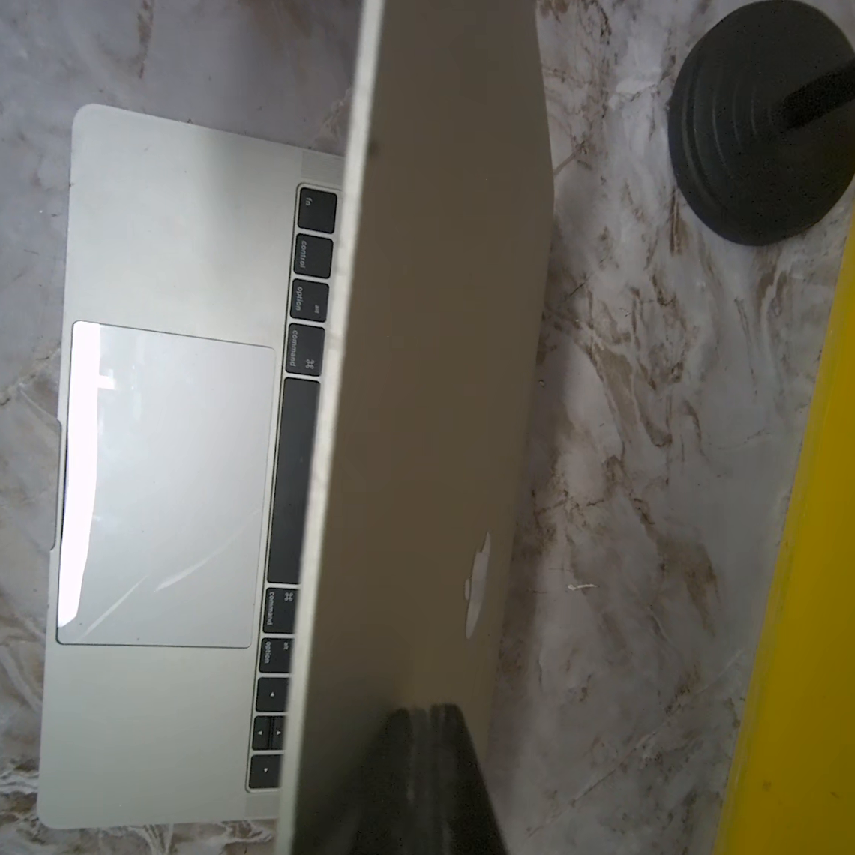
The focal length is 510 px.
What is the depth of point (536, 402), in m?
0.272
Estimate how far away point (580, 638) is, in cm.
29.1
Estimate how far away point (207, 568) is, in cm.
24.5
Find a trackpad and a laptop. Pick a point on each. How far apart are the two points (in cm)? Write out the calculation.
Trackpad: at (172, 401), depth ≈ 23.5 cm
Laptop: at (301, 301), depth ≈ 24.0 cm
Offset in the image plane ≈ 7.4 cm
Depth offset = 24.0 − 23.5 = 0.5 cm
Straight-line distance = √(offset in the image plane² + depth offset²) = √(7.4² + 0.5²) = 7.4 cm
